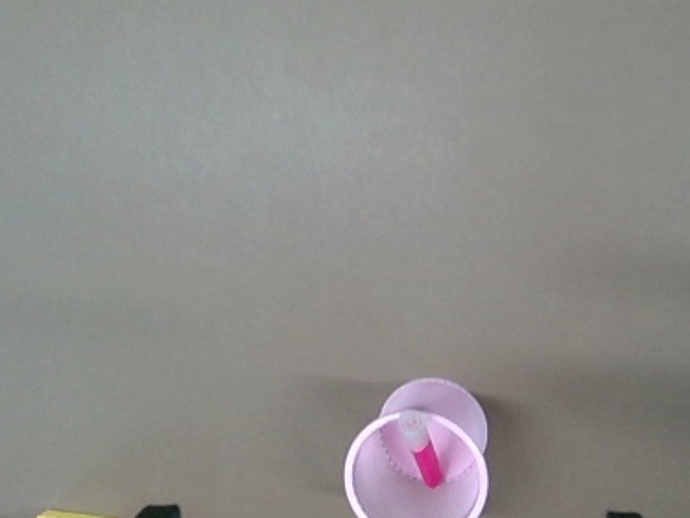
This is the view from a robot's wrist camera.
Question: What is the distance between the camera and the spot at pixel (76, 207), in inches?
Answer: 23.0 inches

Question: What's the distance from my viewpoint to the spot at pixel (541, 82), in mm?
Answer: 496 millimeters

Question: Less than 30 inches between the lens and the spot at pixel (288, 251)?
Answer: Yes

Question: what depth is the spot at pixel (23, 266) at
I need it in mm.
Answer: 600 millimeters

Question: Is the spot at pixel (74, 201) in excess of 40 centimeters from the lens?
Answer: Yes

